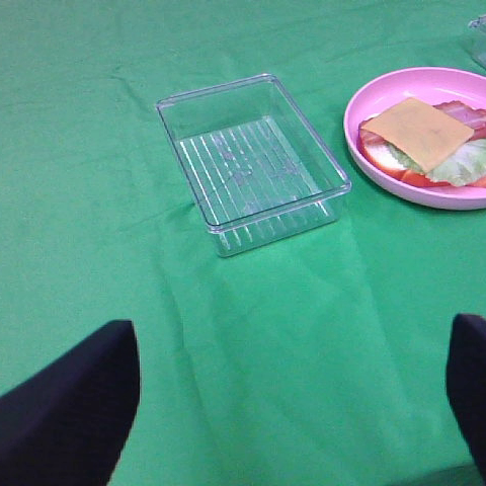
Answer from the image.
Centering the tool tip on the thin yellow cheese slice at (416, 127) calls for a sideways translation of 13.3 cm to the right.
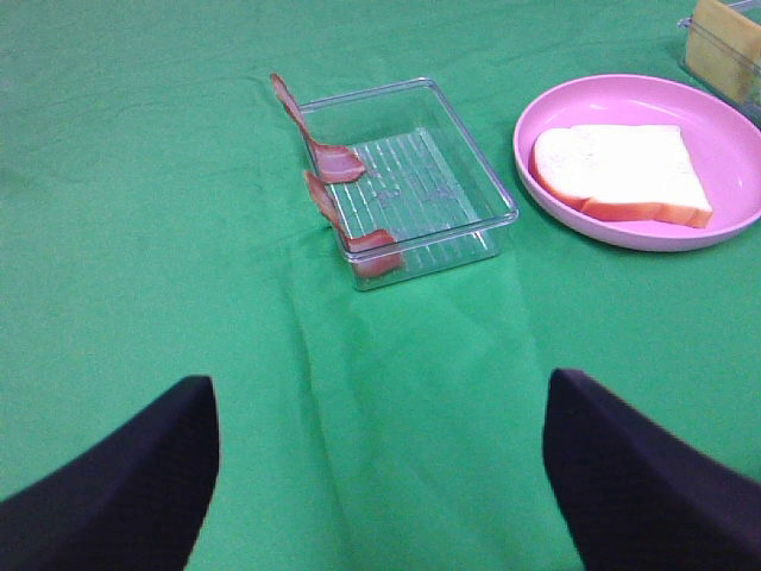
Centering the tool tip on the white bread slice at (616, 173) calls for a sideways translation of 20.0 cm to the right.
